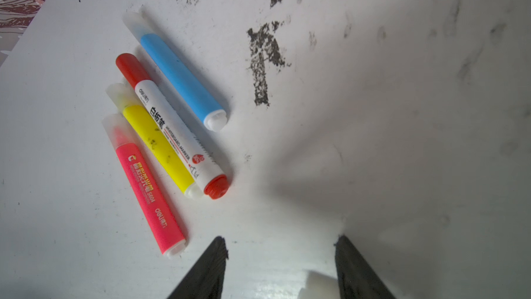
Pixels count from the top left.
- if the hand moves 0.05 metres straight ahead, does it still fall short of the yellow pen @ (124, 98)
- yes
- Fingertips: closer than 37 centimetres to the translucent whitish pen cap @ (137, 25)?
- yes
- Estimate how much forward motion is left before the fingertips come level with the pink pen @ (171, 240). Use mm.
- 32 millimetres
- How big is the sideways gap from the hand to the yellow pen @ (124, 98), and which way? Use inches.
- left 5.2 inches
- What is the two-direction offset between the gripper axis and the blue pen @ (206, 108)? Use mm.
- left 44 millimetres / up 45 millimetres
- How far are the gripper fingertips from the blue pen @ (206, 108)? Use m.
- 0.084 metres
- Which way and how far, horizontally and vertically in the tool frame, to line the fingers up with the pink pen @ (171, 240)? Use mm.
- left 76 millimetres / down 39 millimetres
